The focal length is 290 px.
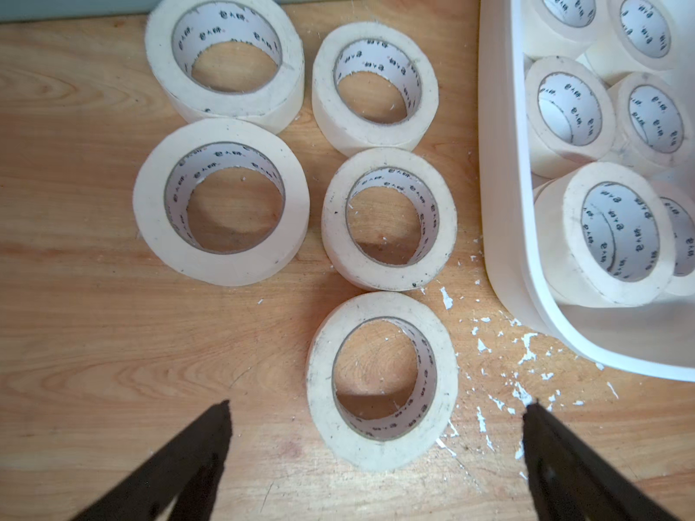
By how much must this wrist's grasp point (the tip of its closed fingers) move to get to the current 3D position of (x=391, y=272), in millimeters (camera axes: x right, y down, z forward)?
(25, -40, 120)

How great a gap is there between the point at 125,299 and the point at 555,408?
367mm

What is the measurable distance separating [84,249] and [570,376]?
419mm

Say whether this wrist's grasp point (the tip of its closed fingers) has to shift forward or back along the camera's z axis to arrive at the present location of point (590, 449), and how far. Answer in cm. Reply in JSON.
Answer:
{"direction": "back", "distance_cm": 2.9}

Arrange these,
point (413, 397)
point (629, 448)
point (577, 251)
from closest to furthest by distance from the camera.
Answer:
point (577, 251) → point (413, 397) → point (629, 448)

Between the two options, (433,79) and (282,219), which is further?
(433,79)

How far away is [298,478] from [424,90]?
30.5 cm

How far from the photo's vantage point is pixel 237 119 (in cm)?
21.9

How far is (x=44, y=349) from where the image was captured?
0.21 m

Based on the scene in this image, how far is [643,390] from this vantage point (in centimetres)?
27.6

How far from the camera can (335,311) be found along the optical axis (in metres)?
0.21

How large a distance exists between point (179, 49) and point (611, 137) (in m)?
0.37

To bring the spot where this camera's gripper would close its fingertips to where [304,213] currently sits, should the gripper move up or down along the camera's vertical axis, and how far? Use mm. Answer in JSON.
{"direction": "up", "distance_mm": 80}

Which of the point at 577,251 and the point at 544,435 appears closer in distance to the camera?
the point at 544,435

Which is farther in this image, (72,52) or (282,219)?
(72,52)

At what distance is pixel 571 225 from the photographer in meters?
0.20

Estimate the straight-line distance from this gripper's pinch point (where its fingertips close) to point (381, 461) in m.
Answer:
0.13

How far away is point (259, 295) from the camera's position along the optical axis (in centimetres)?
24.0

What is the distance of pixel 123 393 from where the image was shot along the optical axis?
0.702 feet

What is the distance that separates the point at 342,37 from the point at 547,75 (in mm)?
191

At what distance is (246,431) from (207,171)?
186 millimetres

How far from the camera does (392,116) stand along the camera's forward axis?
27.2 centimetres

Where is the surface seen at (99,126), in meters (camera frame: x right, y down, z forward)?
(-0.189, -0.097, 0.238)

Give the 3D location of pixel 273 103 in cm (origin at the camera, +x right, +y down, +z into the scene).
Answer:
(-5.5, -11.1, 22.3)

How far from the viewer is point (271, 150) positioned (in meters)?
0.22

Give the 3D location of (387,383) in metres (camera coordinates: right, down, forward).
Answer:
(0.035, 0.097, 0.247)

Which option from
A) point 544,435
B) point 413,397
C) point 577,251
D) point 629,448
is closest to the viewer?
point 544,435
